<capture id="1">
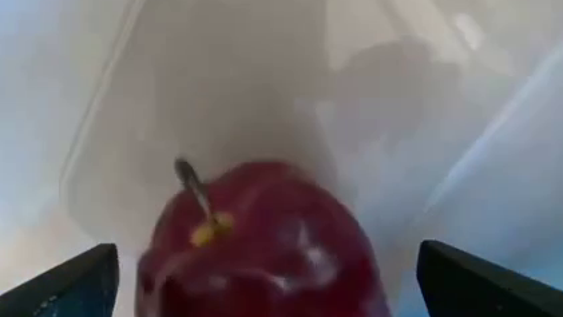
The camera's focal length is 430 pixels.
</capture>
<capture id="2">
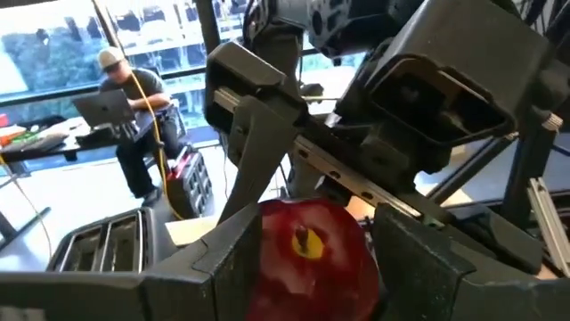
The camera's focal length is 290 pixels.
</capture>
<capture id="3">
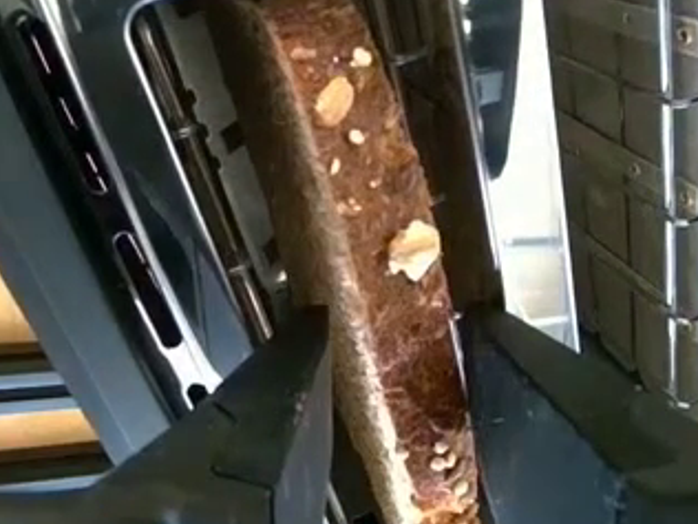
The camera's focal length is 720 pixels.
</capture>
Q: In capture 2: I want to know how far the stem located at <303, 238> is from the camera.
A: Looks like 10.6 centimeters.
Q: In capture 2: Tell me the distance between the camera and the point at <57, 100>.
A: Approximately 308.7 centimeters.
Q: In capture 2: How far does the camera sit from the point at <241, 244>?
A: Maybe 7.6 centimeters.
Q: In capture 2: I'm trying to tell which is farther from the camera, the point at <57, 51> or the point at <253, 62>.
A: The point at <57, 51>, it's more distant.
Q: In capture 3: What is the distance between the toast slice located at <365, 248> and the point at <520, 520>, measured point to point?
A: Close to 3.6 centimeters.
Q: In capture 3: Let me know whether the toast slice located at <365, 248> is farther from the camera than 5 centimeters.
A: yes
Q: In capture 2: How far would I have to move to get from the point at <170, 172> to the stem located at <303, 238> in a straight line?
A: roughly 208.3 centimeters
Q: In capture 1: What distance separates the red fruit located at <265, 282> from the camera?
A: 8.8 centimeters from the camera.
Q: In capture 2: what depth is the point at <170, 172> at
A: The depth is 201.8 centimeters.
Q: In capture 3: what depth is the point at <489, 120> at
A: Maybe 9.0 centimeters.
